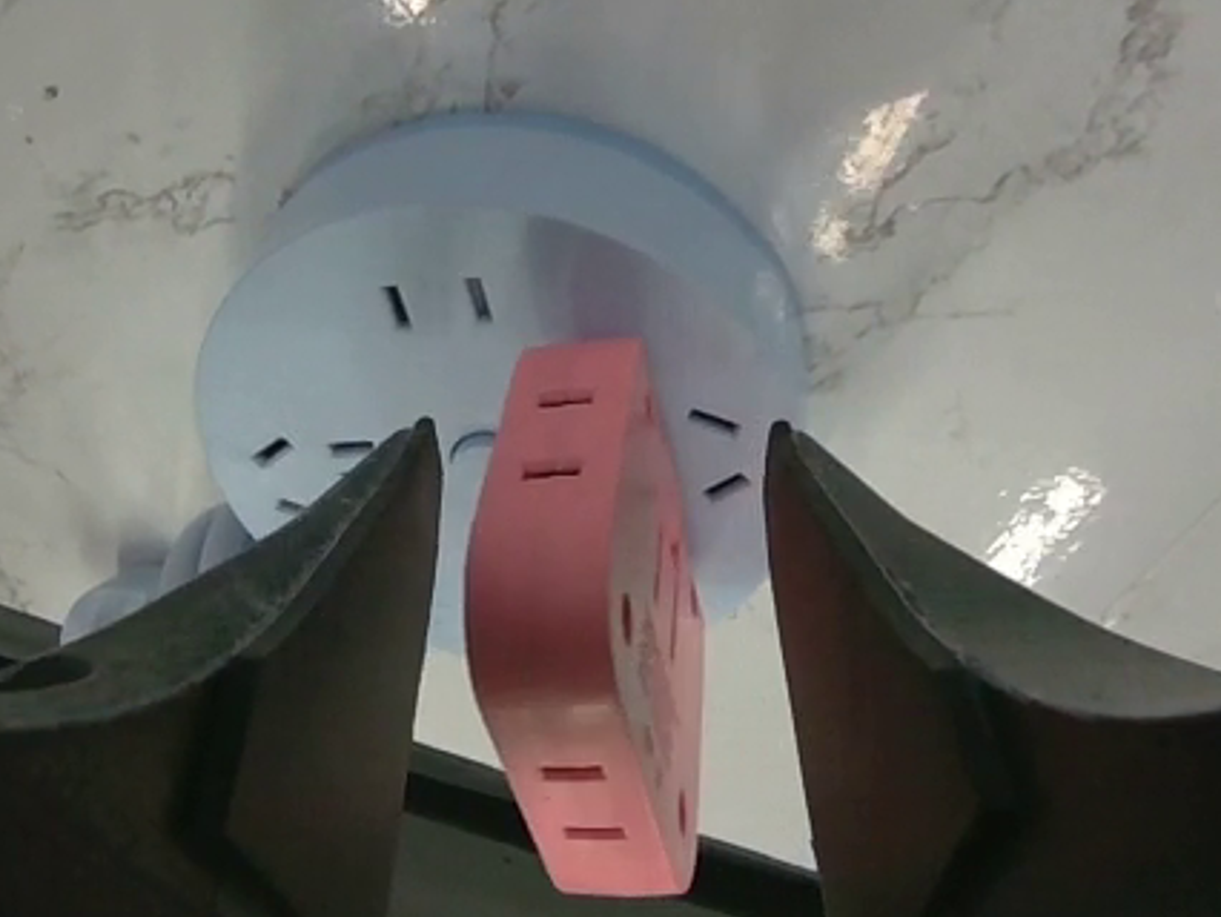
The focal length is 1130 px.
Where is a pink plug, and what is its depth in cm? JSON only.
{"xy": [591, 608], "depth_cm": 11.9}
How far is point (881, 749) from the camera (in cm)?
8.4
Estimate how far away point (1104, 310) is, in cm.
18.2
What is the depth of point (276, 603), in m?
0.089
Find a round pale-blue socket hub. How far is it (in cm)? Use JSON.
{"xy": [362, 365], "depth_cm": 17.3}
